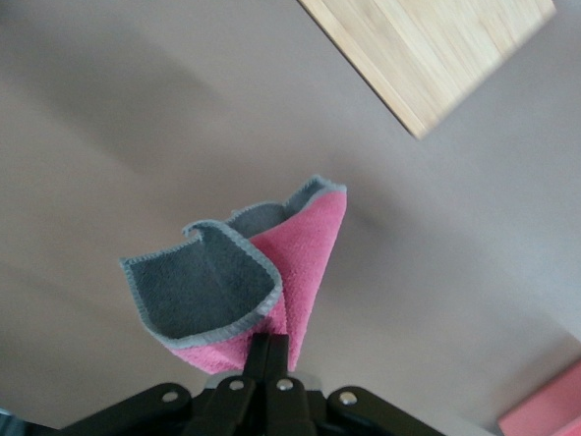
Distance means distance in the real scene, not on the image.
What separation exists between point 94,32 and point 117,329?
1.481 feet

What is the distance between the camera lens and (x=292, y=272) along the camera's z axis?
0.18 meters

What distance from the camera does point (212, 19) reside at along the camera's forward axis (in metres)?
0.46

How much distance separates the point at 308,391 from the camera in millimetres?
123

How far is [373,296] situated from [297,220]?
506 millimetres

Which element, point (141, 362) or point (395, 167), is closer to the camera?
point (395, 167)

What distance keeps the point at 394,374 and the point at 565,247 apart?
419mm

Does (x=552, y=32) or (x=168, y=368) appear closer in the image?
(x=552, y=32)

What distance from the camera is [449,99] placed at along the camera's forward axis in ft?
1.77

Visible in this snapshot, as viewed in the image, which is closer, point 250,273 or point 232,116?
point 250,273

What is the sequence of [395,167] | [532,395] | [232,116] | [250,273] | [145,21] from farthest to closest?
[532,395] → [395,167] → [232,116] → [145,21] → [250,273]

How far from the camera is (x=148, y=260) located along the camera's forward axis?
184 mm

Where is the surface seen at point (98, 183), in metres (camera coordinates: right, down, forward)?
(-0.263, -0.048, 0.525)

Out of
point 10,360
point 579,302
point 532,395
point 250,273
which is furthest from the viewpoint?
point 532,395

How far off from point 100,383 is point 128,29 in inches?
23.33

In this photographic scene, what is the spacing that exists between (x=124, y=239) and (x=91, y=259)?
62 millimetres

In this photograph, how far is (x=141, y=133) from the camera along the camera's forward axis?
50.4 centimetres

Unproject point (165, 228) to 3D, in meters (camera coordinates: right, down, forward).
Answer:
(-0.186, 0.016, 0.570)

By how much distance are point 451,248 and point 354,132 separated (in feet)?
0.95

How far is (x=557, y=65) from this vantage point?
55.0 centimetres

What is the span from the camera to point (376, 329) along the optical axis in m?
0.73

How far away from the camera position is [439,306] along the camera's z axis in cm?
72.8

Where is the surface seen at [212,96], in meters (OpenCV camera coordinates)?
(-0.101, -0.158, 0.499)
